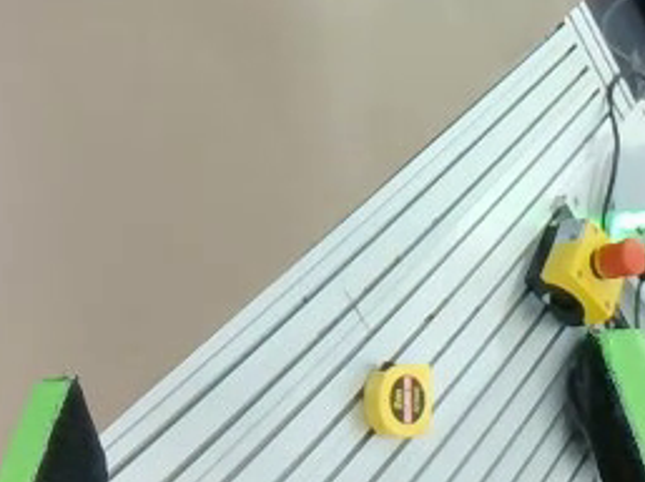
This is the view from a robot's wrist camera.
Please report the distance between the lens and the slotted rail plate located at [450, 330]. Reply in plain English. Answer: Its depth is about 80.1 cm.
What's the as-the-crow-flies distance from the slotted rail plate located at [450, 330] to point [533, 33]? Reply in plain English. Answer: It's about 26.7 cm.
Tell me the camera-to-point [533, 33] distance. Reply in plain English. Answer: Point [533, 33] sits about 71.9 cm away.
